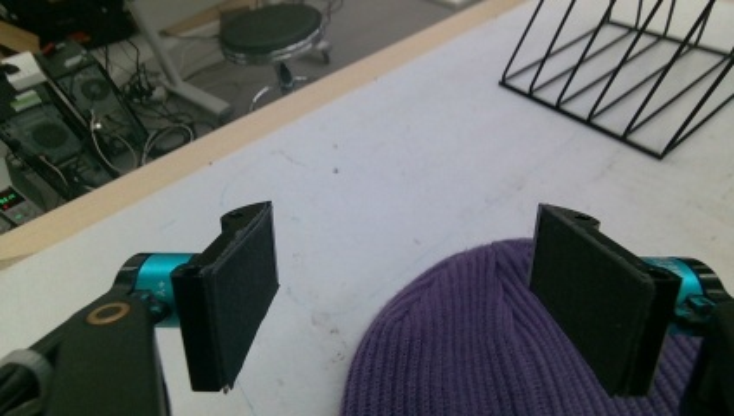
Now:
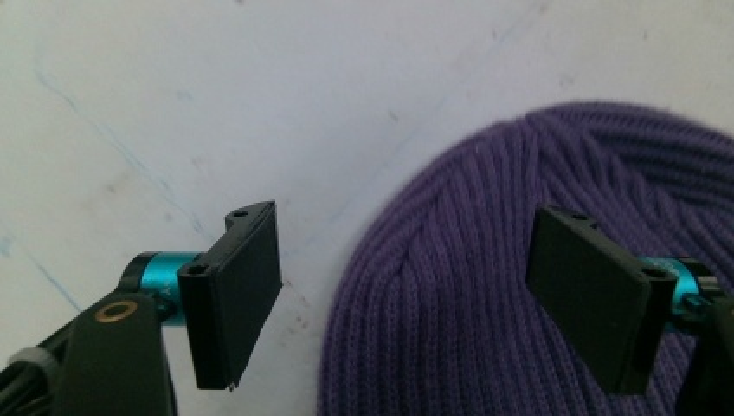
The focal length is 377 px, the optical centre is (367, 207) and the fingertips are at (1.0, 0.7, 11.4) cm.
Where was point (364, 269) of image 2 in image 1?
[382, 317]
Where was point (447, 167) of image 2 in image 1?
[440, 267]
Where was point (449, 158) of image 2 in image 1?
[442, 263]
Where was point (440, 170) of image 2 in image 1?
[436, 269]
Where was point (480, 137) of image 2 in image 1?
[462, 253]
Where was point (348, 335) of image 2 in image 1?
[367, 353]
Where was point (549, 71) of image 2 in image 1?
[520, 224]
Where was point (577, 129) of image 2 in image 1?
[521, 252]
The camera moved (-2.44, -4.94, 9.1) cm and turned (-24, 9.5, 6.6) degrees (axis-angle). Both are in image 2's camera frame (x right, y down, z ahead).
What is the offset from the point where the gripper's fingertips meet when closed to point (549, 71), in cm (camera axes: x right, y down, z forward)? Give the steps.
Same point in image 1: (520, 224)
Lens distortion: small
Corrected for the turn = (520, 224) rotated by (24, -9.5, -6.6) degrees = (451, 47)
Shift in x = 451 − 549 = -98 px
Pixels from centre = 451 − 367 = 84 px
Depth = (focal length × move right − pixels from centre × move ahead) / shift = (377 × (-2.44) − 84 × 9.1) / (-98) = (-919.88 − 764.4) / (-98) = -1684.28 / (-98) = 17.2 cm
Right of the camera = (x − centre x) × depth / focal length = (549 − 367) × 17.2 / 377 = 8.3 cm
Down from the camera = (y − centre y) × depth / focal length = (71 − 207) × 17.2 / 377 = -6.2 cm
From the fingertips = (right, down, depth) − fingertips = (8.3, -6.2, 17.2) − (1.0, 0.7, 11.4) = (7.3, -6.9, 5.8) cm
Is that point where the fingertips would close? no
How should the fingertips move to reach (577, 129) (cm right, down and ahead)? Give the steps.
Same point in image 1: (521, 252)
Lens distortion: small
Corrected for the turn = (521, 252) rotated by (24, -9.5, -6.6) degrees = (452, 77)
Shift in x = 452 − 577 = -125 px
Pixels from centre = 452 − 367 = 85 px
Depth = (focal length × move right − pixels from centre × move ahead) / shift = (377 × (-2.44) − 85 × 9.1) / (-125) = (-919.88 − 773.5) / (-125) = -1693.38 / (-125) = 13.5 cm
Right of the camera = (x − centre x) × depth / focal length = (577 − 367) × 13.5 / 377 = 7.5 cm
Down from the camera = (y − centre y) × depth / focal length = (129 − 207) × 13.5 / 377 = -2.8 cm
From the fingertips = (right, down, depth) − fingertips = (7.5, -2.8, 13.5) − (1.0, 0.7, 11.4) = (6.5, -3.5, 2.1) cm
Is that point where the fingertips would close? no
